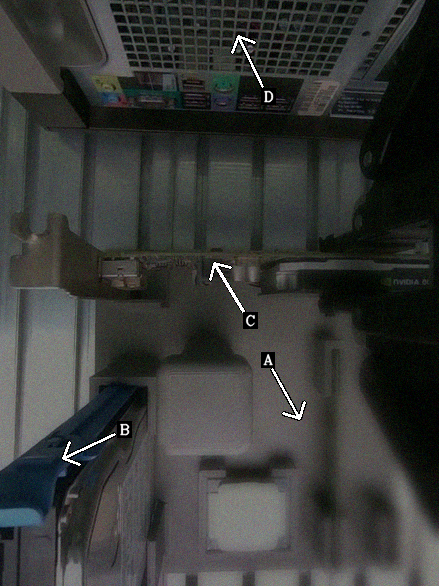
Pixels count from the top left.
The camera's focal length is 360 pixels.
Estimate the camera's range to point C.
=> Looks like 146 mm.
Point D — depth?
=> Looks like 172 mm.
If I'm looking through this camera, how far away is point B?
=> 105 mm from the camera.
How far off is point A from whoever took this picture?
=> It's about 248 mm away.
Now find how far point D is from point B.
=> My estimate is 194 mm.
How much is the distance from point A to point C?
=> About 152 mm apart.
